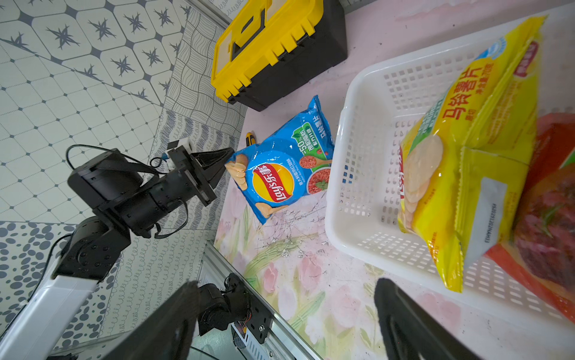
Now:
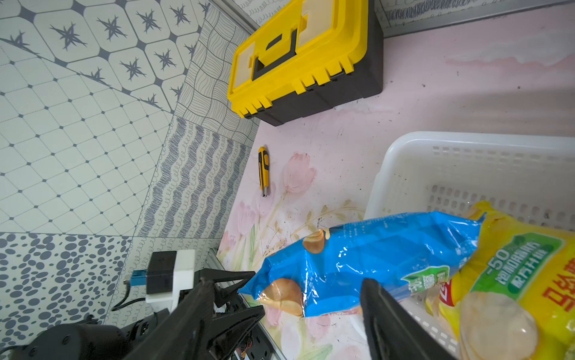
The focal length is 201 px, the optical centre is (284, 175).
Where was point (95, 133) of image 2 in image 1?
[90, 125]
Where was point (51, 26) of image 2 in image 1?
[47, 28]
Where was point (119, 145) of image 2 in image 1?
[113, 136]
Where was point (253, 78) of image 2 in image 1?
[232, 59]
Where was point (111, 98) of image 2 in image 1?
[103, 92]
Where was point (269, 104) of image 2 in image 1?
[249, 82]
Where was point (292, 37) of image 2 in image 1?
[261, 15]
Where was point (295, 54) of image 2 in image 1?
[264, 27]
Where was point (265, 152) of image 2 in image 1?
[252, 136]
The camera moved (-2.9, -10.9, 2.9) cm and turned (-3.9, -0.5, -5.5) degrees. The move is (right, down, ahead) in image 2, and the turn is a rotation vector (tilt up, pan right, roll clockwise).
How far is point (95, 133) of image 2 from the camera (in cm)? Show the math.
Match in image 1: (90, 125)
Lens distortion: small
Without the rotation = (90, 125) rotated by (3.9, 0.5, 5.5) degrees = (95, 92)
Disparity in y = 92 - 133 = -41 px
Pixels from centre = 92 - 175 = -83 px
Depth = (focal length * move down - pixels from centre * move ahead) / disparity = (201 * (-10.9) - (-83) * 2.9) / (-41) = (-2190.9 - (-240.7)) / (-41) = -1950.2 / (-41) = 47.6 cm
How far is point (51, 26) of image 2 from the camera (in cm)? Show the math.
Match in image 1: (47, 28)
Lens distortion: small, but non-square pixels can throw off triangulation
Depth by eye: about 40.3 cm
